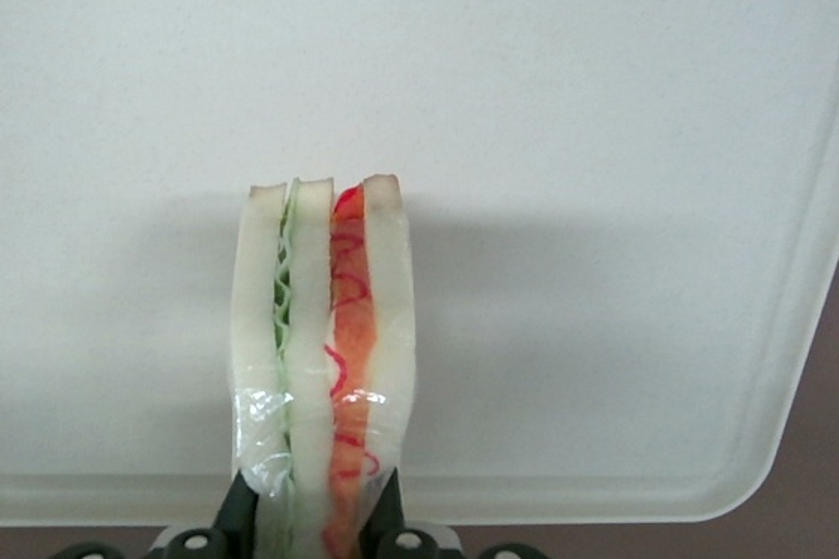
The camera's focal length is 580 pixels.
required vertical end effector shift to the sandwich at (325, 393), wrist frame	0.038 m up.
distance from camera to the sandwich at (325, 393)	0.133 m.
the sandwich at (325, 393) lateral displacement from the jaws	0.003 m right.
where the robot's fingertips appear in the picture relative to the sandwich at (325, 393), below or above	Below.
